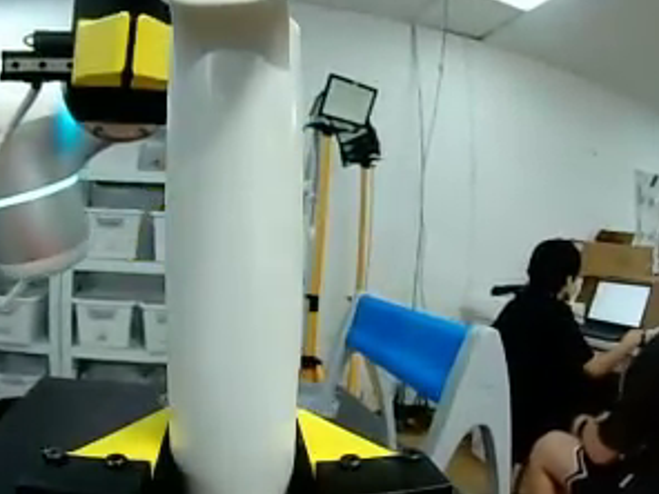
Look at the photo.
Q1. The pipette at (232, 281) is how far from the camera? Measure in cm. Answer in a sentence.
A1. From the viewpoint of this photo, the pipette at (232, 281) is 8.0cm away.

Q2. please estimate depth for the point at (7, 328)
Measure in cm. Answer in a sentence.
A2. Along the camera's viewing axis, the point at (7, 328) is 177.1cm out.

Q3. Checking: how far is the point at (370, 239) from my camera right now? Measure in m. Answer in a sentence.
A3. The depth of the point at (370, 239) is 2.885m.

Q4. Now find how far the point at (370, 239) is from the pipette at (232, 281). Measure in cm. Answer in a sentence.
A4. The real-world distance between the pipette at (232, 281) and the point at (370, 239) is approximately 281.8cm.

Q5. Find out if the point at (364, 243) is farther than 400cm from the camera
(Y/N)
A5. N

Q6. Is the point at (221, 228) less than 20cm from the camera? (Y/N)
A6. Y

